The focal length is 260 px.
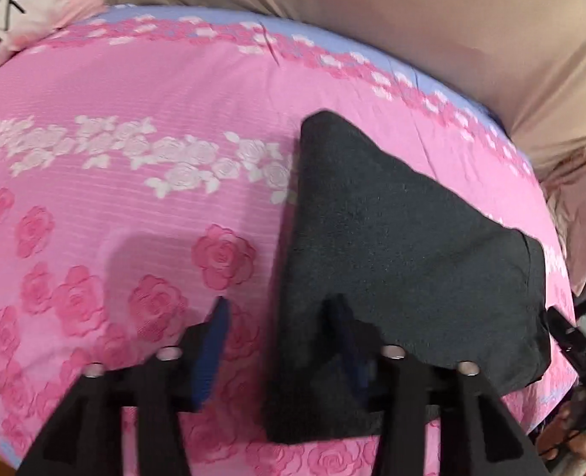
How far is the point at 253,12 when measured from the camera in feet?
1.174

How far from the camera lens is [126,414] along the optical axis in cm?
9.0

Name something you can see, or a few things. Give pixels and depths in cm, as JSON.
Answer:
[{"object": "pink rose-print bedsheet", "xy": [110, 207], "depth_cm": 13.6}, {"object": "folded dark grey knit pants", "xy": [399, 250], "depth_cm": 15.7}]

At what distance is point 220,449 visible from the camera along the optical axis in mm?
98

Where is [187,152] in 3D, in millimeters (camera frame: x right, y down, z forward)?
(-76, -62, 172)

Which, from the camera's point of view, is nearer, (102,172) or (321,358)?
(321,358)

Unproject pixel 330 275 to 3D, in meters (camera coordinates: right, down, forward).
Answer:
(0.020, 0.020, 0.136)

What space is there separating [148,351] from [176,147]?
14.0 centimetres

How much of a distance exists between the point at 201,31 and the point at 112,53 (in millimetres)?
133

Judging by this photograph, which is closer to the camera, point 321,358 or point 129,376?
point 129,376

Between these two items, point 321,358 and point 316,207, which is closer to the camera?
point 321,358

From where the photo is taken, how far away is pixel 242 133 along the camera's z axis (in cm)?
19.7

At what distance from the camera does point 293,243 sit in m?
0.142

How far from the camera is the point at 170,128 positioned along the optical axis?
17.8 cm

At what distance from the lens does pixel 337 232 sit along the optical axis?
0.479ft

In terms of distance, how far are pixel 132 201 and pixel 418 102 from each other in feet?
1.401

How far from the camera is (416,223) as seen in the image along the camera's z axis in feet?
0.559

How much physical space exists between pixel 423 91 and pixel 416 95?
40mm
